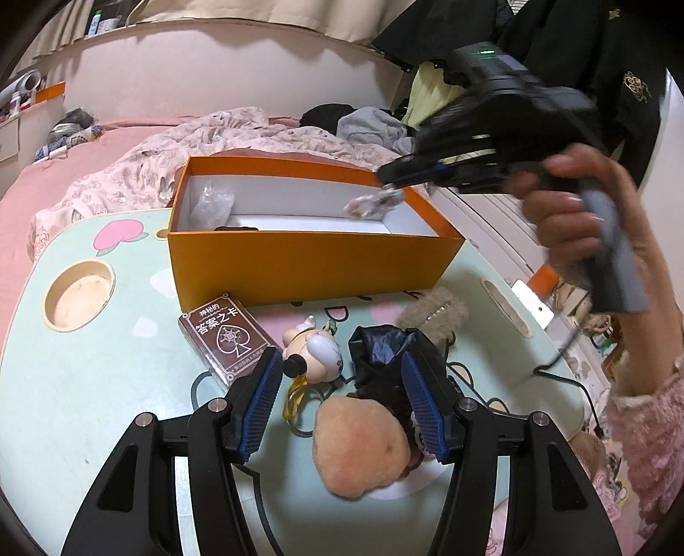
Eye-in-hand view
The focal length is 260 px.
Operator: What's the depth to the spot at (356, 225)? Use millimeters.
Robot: Around 308 millimeters.
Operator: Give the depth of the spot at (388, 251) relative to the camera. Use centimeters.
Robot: Around 19.6 centimeters.
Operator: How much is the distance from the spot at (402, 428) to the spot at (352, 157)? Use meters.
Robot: Around 1.002 meters.
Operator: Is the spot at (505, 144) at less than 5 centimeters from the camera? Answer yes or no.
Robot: No.
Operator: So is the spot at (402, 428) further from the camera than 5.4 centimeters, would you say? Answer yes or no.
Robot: Yes.
